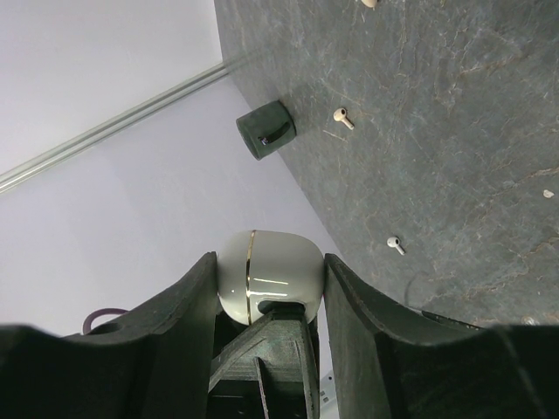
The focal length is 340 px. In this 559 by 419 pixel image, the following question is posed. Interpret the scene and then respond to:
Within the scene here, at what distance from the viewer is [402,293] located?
606mm

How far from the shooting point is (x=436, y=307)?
0.505 metres

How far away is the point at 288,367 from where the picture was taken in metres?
0.155

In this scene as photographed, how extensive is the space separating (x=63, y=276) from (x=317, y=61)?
826 millimetres

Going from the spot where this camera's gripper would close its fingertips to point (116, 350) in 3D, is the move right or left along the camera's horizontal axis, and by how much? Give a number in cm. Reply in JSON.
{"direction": "left", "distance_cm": 2.1}

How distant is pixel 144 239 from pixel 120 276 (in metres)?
0.111

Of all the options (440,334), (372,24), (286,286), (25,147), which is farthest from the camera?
(25,147)

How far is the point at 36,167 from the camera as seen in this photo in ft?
2.929

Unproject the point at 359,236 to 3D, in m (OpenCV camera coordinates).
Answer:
(0.156, 0.049, 0.653)

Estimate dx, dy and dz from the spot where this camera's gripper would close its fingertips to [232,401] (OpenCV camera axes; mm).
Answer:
(-23, 84, 36)

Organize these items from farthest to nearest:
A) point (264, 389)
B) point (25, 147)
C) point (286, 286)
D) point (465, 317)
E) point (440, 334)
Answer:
point (25, 147)
point (465, 317)
point (264, 389)
point (286, 286)
point (440, 334)

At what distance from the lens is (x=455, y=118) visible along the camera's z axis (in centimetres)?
27.4

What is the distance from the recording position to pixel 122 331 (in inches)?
2.65

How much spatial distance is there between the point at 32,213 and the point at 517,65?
104.9 cm

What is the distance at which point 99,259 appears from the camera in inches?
34.72

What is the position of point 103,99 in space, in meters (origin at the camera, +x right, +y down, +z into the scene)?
(-0.429, -0.274, 0.832)

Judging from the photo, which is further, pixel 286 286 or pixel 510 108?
pixel 510 108

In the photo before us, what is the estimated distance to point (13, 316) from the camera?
84.3 cm

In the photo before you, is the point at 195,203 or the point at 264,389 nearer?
the point at 264,389

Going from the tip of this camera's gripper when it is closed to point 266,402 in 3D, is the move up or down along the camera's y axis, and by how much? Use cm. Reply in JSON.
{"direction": "down", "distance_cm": 7.6}

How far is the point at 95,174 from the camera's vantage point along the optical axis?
0.915 metres

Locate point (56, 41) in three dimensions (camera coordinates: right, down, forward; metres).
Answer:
(-0.405, -0.309, 0.616)

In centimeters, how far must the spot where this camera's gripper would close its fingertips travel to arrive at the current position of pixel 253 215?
78.5

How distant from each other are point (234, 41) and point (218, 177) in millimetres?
357

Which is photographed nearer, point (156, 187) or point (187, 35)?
point (187, 35)

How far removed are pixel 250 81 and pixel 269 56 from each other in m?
0.198

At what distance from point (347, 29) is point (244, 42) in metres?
0.366
